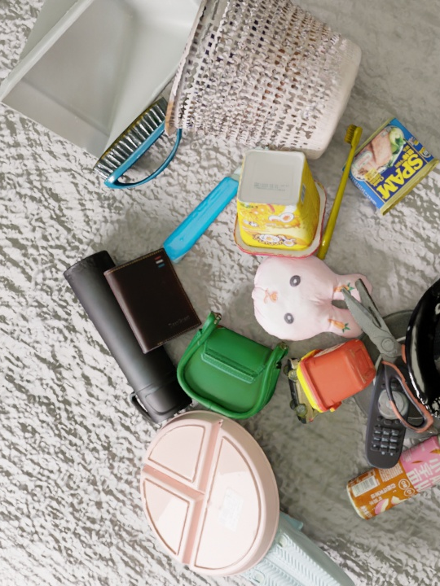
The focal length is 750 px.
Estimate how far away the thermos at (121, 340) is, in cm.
103.2
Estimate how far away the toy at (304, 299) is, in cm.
100.4
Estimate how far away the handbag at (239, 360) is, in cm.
101.3
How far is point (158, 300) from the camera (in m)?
1.007
